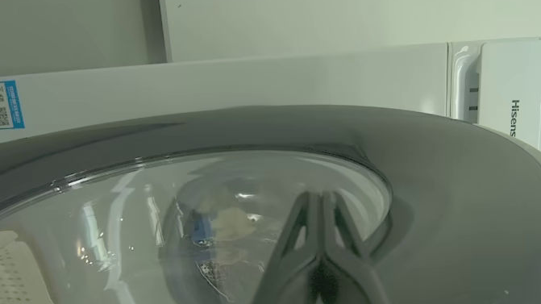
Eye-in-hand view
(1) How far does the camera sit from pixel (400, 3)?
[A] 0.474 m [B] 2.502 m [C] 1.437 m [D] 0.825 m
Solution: D
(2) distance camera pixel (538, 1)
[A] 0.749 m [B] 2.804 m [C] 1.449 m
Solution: A
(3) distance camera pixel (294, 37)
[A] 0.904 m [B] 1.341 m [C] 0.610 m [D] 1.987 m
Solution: A
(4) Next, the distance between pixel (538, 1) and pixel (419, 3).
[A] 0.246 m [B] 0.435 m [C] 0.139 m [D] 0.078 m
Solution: A
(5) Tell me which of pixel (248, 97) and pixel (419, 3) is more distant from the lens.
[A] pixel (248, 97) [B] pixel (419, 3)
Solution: B
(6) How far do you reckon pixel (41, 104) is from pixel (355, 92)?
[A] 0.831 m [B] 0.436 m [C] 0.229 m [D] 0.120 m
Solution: B
